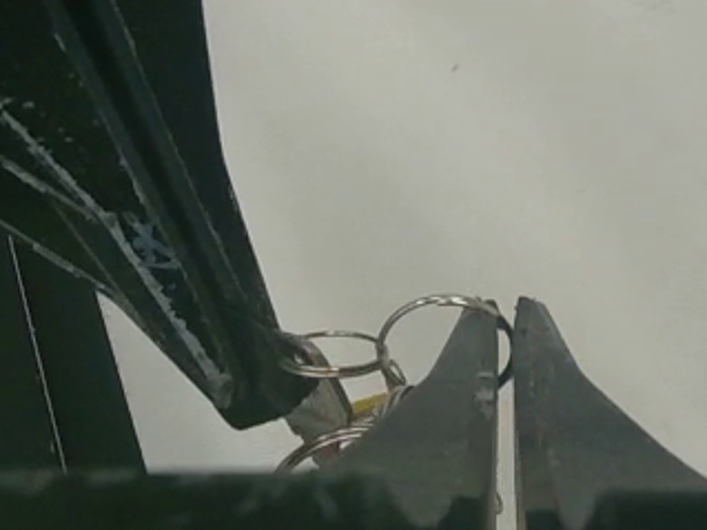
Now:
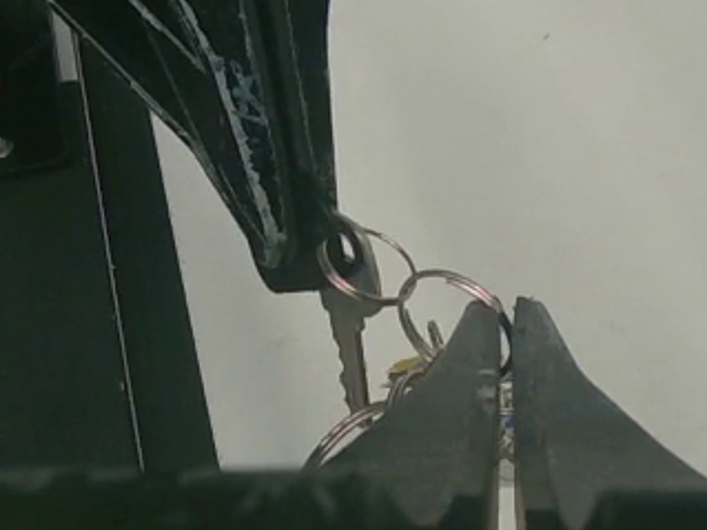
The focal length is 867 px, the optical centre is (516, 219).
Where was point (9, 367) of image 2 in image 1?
out of view
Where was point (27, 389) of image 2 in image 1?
out of view
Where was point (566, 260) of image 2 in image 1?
[492, 281]
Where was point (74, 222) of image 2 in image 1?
out of view
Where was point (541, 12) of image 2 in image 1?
[448, 45]
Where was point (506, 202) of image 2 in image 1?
[429, 230]
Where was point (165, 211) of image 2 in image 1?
hidden
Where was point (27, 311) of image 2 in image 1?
out of view
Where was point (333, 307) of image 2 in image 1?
moved
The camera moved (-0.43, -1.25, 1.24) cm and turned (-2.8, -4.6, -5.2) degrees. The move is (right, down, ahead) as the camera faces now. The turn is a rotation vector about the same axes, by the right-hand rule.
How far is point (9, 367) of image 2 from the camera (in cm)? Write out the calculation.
In image 1: out of view, so can't triangulate
Depth by eye ~ 43.8 cm
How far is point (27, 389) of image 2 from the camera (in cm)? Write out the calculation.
In image 1: out of view, so can't triangulate
Depth by eye ~ 43.4 cm
